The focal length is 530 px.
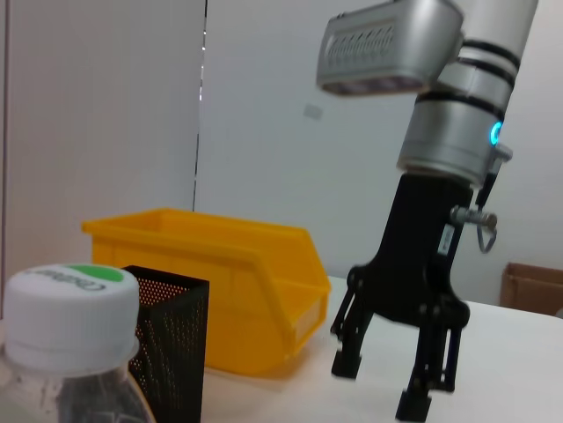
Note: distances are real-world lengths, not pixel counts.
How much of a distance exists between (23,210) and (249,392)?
31.8 centimetres

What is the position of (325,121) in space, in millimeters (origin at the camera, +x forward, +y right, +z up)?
(867, 80, 150)

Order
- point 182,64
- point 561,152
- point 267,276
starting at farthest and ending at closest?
point 561,152, point 182,64, point 267,276

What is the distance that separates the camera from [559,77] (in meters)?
2.291

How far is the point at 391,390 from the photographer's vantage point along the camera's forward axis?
489 millimetres

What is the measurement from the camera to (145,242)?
0.497 meters

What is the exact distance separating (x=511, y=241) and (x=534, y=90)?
66.9 centimetres

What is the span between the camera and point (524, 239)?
2.441m

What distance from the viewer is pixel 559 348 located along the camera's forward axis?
0.633 metres

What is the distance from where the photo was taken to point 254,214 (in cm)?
92.6

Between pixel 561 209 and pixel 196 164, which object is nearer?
pixel 196 164

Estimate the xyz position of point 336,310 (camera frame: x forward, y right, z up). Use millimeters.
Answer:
(703, 80, -127)

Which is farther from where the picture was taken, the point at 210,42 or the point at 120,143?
the point at 210,42

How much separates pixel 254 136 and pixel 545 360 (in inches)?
21.31

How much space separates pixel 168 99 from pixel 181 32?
107 millimetres

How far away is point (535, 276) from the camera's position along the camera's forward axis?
7.938 ft

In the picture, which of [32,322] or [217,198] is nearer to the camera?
[32,322]

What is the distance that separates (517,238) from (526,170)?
0.308 meters

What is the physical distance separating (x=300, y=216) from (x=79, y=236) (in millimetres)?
368

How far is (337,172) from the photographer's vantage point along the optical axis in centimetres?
87.4

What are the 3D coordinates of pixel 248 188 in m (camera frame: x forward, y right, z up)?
(0.922, -0.047, 0.045)

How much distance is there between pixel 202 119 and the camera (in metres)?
0.928

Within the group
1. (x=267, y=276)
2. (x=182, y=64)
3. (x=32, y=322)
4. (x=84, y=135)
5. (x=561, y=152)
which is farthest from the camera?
(x=561, y=152)
